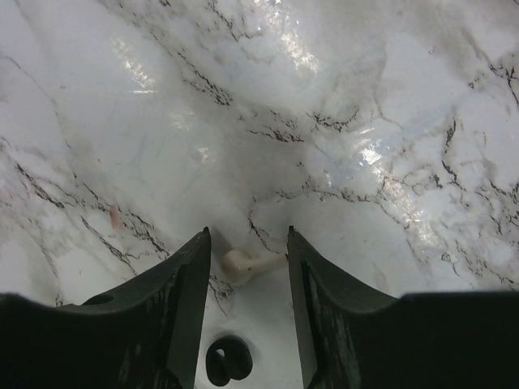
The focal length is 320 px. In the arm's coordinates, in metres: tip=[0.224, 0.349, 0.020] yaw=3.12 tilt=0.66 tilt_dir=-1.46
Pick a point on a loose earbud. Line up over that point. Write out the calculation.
Loose earbud: pixel (241, 262)
Going straight down, the gripper lands at: (250, 234)
Offset right in the image: about -0.006 m
Offset up in the image: about -0.015 m
Image right, in the arm's axes = (cos(yaw), sin(yaw)) = (cos(3.12), sin(3.12)) = (-1.000, 0.022)
Image up, in the arm's axes = (-sin(yaw), cos(yaw)) = (-0.022, -1.000)
Move = offset right * image right + offset up * image up = -0.006 * (-1.000, 0.022) + (-0.015) * (-0.022, -1.000) = (0.006, 0.015) m
New position = tip + move = (0.224, 0.349) + (0.006, 0.015) = (0.230, 0.364) m
Length of the move = sqrt(0.006^2 + 0.015^2) = 0.016 m
Already lined up (within 0.02 m)? 0.016 < 0.02, so yes
